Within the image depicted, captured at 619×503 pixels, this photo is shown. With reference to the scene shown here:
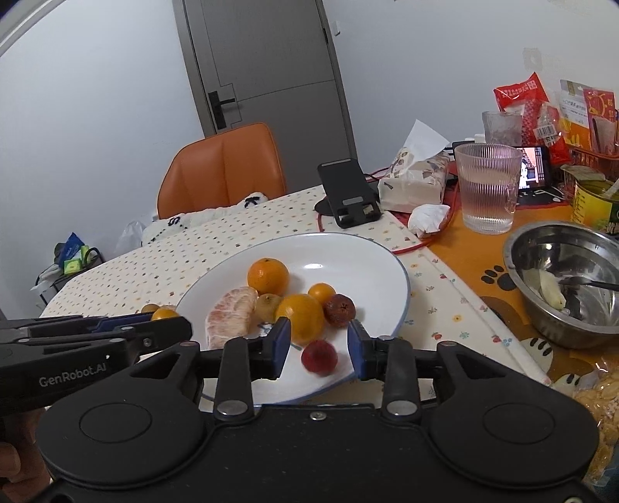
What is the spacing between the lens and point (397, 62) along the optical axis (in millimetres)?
963

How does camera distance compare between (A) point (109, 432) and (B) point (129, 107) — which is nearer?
(A) point (109, 432)

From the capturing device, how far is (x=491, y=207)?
0.295m

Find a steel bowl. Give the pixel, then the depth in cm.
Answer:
(536, 305), 14.8 cm

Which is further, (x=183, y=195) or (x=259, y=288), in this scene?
(x=183, y=195)

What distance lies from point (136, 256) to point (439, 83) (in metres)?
1.019

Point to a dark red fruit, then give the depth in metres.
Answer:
[339, 305], 0.224 metres

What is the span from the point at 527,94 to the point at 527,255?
368mm

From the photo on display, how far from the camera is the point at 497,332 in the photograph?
0.590 feet

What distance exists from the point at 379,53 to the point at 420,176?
1.061m

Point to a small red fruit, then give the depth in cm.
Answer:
(319,356), 18.0 cm

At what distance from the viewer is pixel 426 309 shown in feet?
0.743

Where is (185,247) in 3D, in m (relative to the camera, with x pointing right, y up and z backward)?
(-0.233, 0.014, -0.471)

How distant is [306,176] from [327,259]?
1.590 m

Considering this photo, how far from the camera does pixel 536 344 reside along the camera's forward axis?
16.9 centimetres

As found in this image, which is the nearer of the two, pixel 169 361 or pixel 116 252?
pixel 169 361

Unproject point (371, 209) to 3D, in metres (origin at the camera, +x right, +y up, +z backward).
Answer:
(0.076, 0.067, -0.410)

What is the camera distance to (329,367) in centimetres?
18.1

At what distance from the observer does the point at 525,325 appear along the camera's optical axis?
0.187 m

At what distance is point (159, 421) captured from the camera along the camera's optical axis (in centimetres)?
4.6
